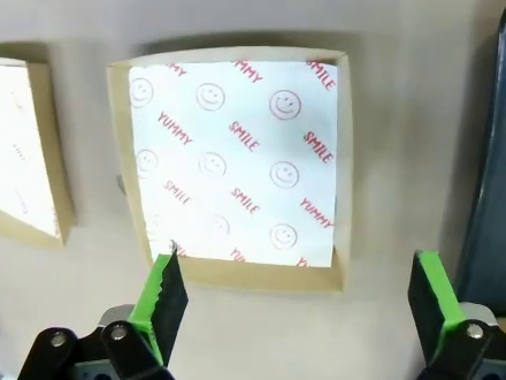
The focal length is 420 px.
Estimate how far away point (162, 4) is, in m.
0.23
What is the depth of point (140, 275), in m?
0.31
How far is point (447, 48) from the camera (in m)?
0.21
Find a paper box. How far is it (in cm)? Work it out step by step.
Position in the image: (235, 143)
Edges: (122, 169), (351, 169)
Size in the image = 351 - 122 = 229 px
True size: about 13.7 cm
Depth = focal length * true size / size in the image = 420 * 13.7 / 229 = 25.1 cm
